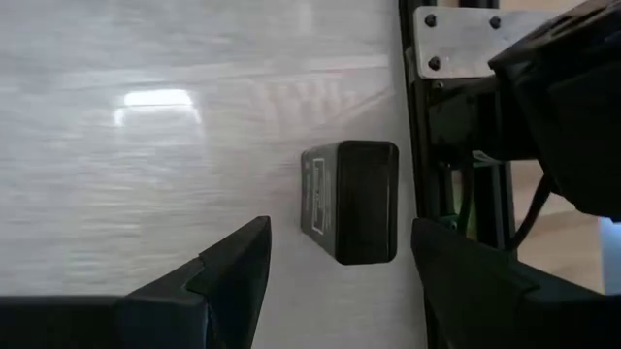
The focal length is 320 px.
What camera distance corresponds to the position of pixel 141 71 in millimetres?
200

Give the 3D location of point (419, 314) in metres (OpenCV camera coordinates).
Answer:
(0.085, 0.111, 0.250)

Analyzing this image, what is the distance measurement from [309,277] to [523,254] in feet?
0.62

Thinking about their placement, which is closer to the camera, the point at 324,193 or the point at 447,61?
the point at 324,193

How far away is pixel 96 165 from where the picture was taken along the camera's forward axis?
196mm

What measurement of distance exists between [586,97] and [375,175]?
0.276ft

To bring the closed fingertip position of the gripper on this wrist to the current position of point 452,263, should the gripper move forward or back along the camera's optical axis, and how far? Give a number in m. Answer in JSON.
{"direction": "back", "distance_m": 0.027}

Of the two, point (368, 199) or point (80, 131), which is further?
point (80, 131)

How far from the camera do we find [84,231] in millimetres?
195

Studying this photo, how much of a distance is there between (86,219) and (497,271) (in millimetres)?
223

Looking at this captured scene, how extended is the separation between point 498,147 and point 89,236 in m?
0.25

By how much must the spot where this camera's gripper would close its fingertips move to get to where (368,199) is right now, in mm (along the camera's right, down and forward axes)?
(16, -7, 46)

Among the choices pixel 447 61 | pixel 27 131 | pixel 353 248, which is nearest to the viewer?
pixel 353 248

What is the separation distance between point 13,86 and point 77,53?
0.132 ft

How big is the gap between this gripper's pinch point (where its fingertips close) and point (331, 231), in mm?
52

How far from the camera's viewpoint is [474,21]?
0.744ft

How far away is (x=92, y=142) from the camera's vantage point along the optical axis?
195mm

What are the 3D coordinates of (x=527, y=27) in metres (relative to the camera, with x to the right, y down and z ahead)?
(0.160, -0.112, 0.232)

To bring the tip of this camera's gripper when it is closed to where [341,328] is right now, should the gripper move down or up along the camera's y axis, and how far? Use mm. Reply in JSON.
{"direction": "down", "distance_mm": 96}

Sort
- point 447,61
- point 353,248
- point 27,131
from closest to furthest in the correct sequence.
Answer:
point 353,248 → point 27,131 → point 447,61

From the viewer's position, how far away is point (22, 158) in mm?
186

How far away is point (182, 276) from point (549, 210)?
1.042 ft

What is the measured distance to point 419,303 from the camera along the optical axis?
24.9 centimetres

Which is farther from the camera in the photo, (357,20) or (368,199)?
(357,20)

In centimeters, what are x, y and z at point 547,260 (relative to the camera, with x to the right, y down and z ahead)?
(20.6, 7.4, 27.2)

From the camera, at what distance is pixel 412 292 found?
248 millimetres

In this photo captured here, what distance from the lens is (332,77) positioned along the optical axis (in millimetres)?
229
